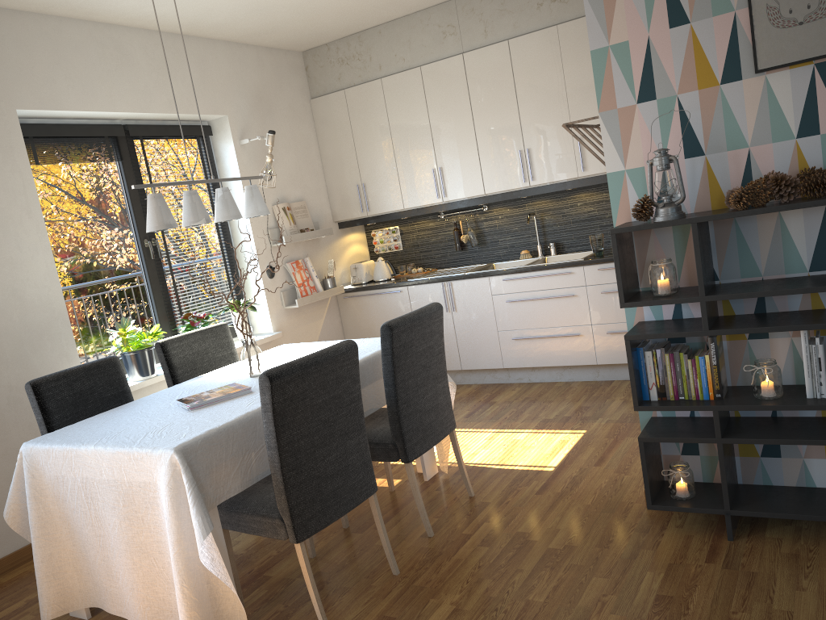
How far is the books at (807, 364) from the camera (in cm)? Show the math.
Edge pixels: (804, 330), (810, 398)
Actual size ≈ 24.1 cm
Size in the image = √((810 - 804)² + (398 - 330)²) = 68 px
Focal length ≈ 720 px
Distance = focal length · actual size / size in the image = 720 · 24.1 / 68 = 255.2 cm
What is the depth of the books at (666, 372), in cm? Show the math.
Edge pixels: (666, 342), (667, 400)
Actual size ≈ 22.6 cm
Size in the image = √((667 - 666)² + (400 - 342)²) = 58 px
Distance = focal length · actual size / size in the image = 720 · 22.6 / 58 = 280.6 cm
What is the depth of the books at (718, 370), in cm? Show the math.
Edge pixels: (714, 336), (722, 397)
Actual size ≈ 22.8 cm
Size in the image = √((722 - 714)² + (397 - 336)²) = 62 px
Distance = focal length · actual size / size in the image = 720 · 22.8 / 62 = 264.8 cm
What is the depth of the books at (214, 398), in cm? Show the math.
Edge pixels: (182, 405), (249, 386)
Actual size ≈ 29.6 cm
Size in the image = √((249 - 182)² + (405 - 386)²) = 70 px
Distance = focal length · actual size / size in the image = 720 · 29.6 / 70 = 304.5 cm
